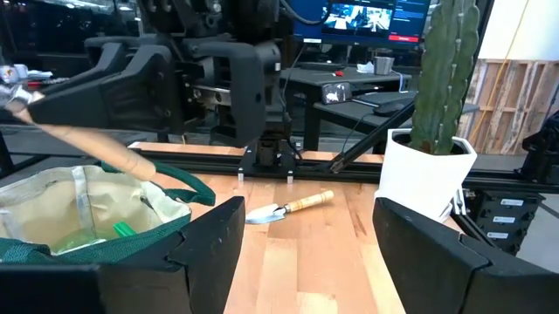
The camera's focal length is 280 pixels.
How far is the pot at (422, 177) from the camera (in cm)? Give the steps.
Physical span ~ 12.6 cm
Edge pixels: (384, 155), (460, 183)
Span in the image = sqrt((460 - 384)**2 + (183 - 155)**2) = 81 px
Distance from the camera = focal length * physical span / span in the image = 280 * 12.6 / 81 = 43.6 cm
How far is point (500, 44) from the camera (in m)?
3.249
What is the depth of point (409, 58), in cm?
130.4
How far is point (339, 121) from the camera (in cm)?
101.5
